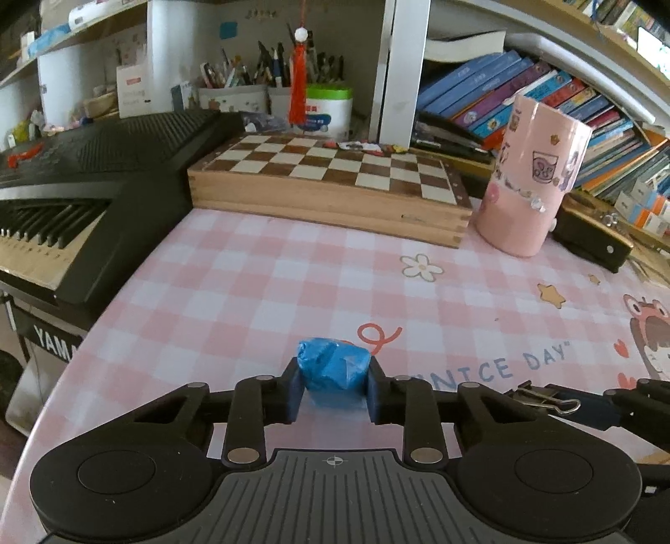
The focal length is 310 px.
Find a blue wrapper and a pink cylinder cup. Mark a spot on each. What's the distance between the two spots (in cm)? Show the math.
Blue wrapper: pixel (331, 365), depth ~ 12.7 cm
Pink cylinder cup: pixel (545, 144), depth ~ 21.5 cm
Offset across the image ~ 25.1 cm
Depth offset = 21.5 - 12.7 = 8.8 cm
Total distance = sqrt(offset across the image**2 + depth offset**2) = sqrt(25.1**2 + 8.8**2) = 26.6 cm
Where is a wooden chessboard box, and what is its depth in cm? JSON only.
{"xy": [405, 195], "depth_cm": 26.6}
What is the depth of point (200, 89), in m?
0.477
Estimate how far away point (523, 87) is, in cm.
33.3
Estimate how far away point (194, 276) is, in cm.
23.3
